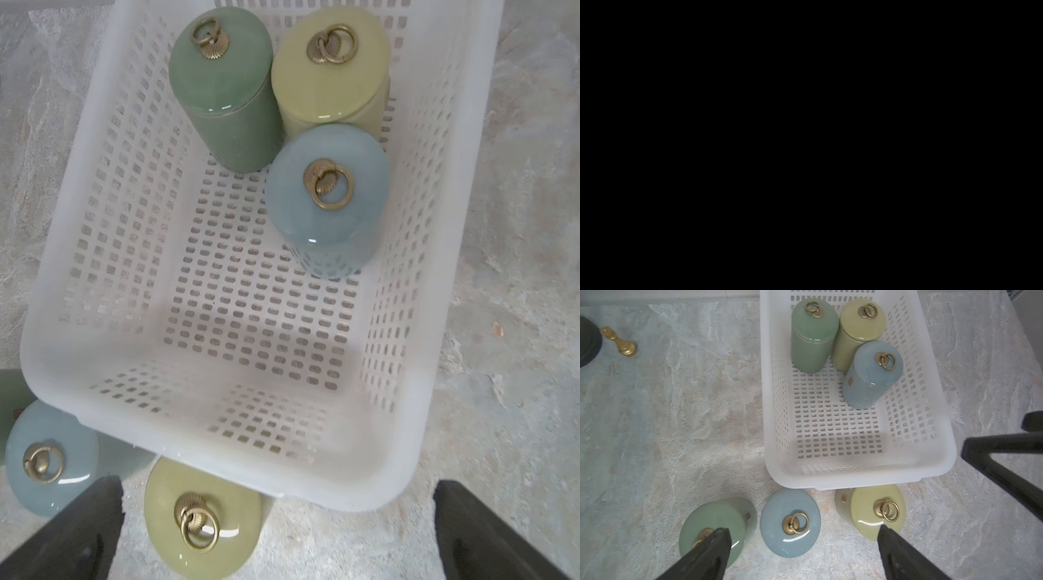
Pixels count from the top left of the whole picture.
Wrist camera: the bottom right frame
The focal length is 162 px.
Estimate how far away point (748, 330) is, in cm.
34.9
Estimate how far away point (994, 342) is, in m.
0.40
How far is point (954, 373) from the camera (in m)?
0.37
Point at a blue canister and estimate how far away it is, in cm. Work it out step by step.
Pixel: (871, 378)
Edge pixels: (854, 358), (886, 391)
Span in the image = √((886 − 854)² + (391 − 358)²) = 46 px
Real span ≈ 7.2 cm
Distance = focal length × real span / span in the image = 162 × 7.2 / 46 = 25.4 cm
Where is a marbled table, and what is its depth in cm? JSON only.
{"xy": [680, 415], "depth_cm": 30.4}
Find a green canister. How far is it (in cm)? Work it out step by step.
Pixel: (813, 339)
Edge pixels: (791, 335), (836, 336)
Span in the image = √((836 − 791)² + (336 − 335)²) = 45 px
Real span ≈ 7.4 cm
Distance = focal length × real span / span in the image = 162 × 7.4 / 45 = 26.6 cm
